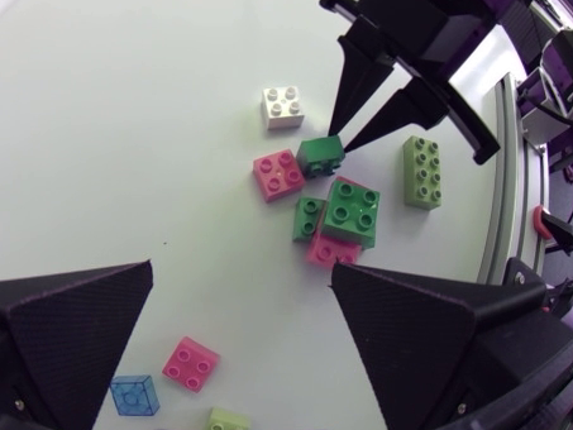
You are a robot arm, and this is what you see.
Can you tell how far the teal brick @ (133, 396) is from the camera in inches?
6.4
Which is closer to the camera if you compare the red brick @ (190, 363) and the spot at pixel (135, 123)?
red brick @ (190, 363)
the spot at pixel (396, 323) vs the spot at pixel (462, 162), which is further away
spot at pixel (462, 162)
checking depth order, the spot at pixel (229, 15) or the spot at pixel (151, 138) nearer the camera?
spot at pixel (151, 138)
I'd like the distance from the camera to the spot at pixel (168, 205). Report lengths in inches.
8.6
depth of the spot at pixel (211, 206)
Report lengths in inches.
8.8
